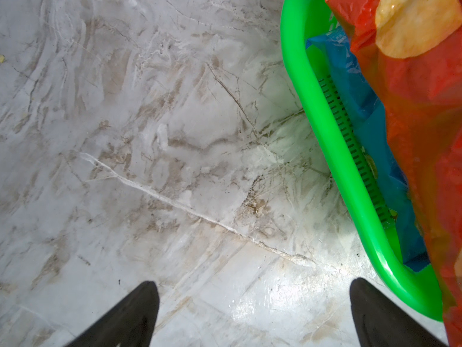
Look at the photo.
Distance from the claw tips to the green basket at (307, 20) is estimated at 0.17 meters.
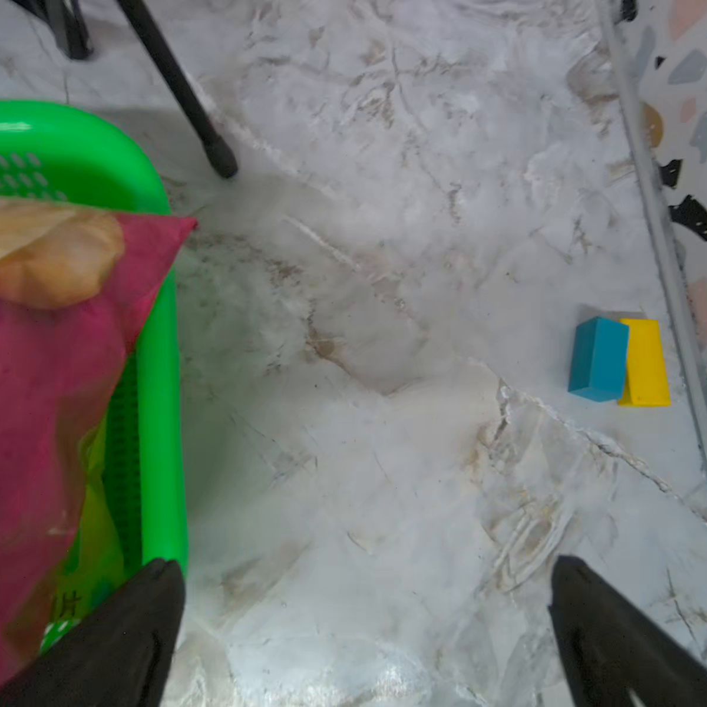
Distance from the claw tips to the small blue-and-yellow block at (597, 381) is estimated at 0.23 meters.
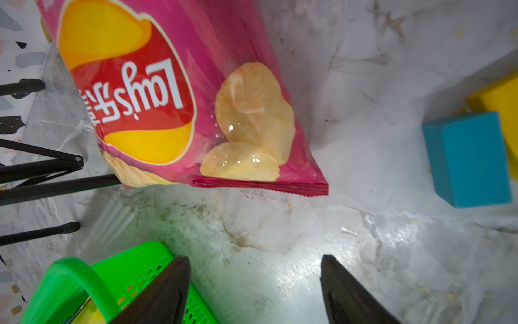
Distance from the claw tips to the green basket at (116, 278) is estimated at 0.19 meters.
